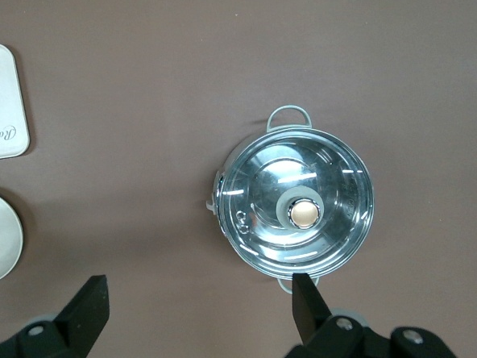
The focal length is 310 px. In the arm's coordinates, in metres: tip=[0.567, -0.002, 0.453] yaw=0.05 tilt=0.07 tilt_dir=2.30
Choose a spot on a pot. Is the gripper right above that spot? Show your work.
Pot: pixel (292, 202)
Where the gripper would land: (221, 189)
Gap right in the picture ≈ 0.102 m
Gap up in the picture ≈ -0.013 m
Picture right, in the arm's axes = (cos(yaw), sin(yaw)) = (cos(0.05), sin(0.05)) = (0.999, 0.050)
Picture up, in the arm's axes = (-sin(yaw), cos(yaw)) = (-0.050, 0.999)
Move = gap right · picture right + gap up · picture up = 0.102 · (0.999, 0.050) + (-0.013) · (-0.050, 0.999) = (0.103, -0.008) m
New position = tip + move = (0.567, -0.002) + (0.103, -0.008) = (0.670, -0.010) m
Length of the move = √(0.103² + (-0.008)²) = 0.103 m
Lined up (within 0.02 m)? 0.103 ≥ 0.02, so no
